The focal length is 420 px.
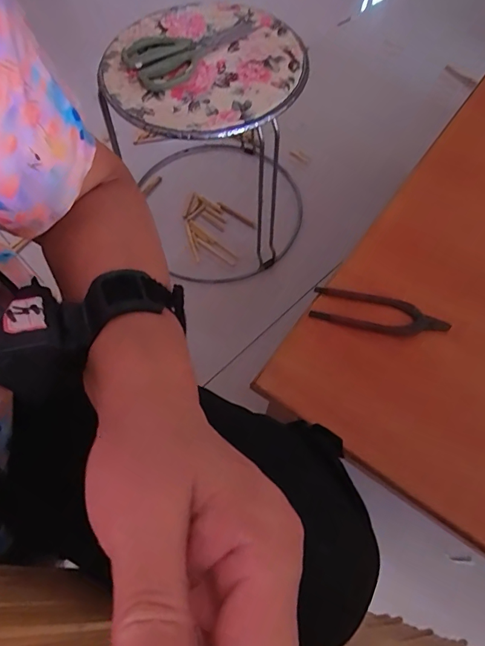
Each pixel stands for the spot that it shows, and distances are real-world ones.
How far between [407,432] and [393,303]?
0.15 m

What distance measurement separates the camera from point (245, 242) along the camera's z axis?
82.3 cm

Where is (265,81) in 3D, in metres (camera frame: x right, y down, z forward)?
(0.032, -0.329, 0.573)

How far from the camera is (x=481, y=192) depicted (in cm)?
56.0

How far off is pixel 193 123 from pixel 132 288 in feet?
1.27

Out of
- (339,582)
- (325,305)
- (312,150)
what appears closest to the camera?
(339,582)

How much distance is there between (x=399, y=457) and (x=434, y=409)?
7.0 centimetres

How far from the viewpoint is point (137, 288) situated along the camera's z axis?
8.93 inches

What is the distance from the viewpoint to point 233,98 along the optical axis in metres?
0.55

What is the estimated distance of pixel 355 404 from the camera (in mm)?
440

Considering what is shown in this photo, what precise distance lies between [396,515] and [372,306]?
0.32 meters

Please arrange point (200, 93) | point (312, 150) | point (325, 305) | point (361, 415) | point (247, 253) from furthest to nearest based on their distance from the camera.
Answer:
point (312, 150)
point (247, 253)
point (200, 93)
point (325, 305)
point (361, 415)

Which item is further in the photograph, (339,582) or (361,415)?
(361,415)

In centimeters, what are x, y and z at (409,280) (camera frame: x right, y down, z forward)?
(21.7, -5.6, 55.5)

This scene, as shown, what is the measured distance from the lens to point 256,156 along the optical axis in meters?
0.93

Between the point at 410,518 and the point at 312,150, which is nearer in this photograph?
the point at 410,518

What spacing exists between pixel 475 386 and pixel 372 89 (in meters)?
0.90

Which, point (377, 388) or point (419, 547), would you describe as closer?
point (377, 388)

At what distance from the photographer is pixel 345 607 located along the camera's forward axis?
28.0 centimetres

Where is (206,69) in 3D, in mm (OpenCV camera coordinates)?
(-50, -352, 582)

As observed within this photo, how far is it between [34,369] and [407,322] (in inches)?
16.11

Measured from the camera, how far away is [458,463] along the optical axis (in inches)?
16.94

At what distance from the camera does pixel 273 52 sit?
0.59 meters
